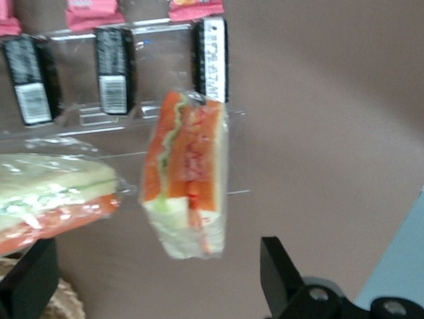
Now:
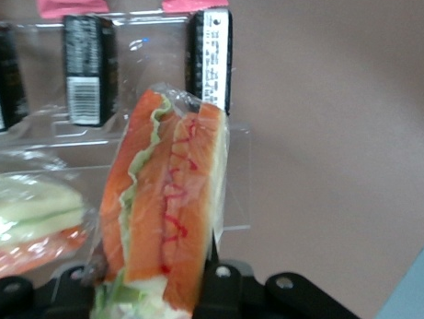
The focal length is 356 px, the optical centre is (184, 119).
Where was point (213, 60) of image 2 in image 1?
[213, 57]
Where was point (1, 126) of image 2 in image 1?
[49, 118]
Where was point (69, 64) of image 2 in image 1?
[101, 66]
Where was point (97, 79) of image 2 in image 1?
[123, 77]
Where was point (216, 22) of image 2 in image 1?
[214, 28]
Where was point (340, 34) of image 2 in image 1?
[322, 31]
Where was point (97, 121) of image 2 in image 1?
[124, 110]
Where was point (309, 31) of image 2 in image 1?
[295, 30]
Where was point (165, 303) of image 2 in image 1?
[189, 213]
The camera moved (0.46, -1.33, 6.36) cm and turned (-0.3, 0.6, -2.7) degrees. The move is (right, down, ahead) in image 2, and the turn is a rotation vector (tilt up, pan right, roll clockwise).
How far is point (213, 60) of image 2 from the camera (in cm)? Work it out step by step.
Match in image 1: (213, 57)
Lens distortion: small
With the camera's turn undone = (213, 57) rotated by (0.3, -0.6, 2.7) degrees = (212, 56)
Shift in y = 56 − 60 = -4 px, too small to triangulate
Depth ≈ 23.7 cm
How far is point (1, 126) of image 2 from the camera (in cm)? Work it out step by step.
Match in image 1: (49, 118)
Lens distortion: small
With the camera's turn undone = (49, 118) rotated by (0.3, -0.6, 2.7) degrees = (45, 110)
Shift in x = 45 − 1 = 44 px
Pixels from centre = 45 − 184 = -139 px
Depth = (focal length × move right − pixels from centre × move ahead) / shift = (356 × 0.46 − (-139) × 6.36) / 44 = (163.76 − (-884.04)) / 44 = 1047.8 / 44 = 23.8 cm
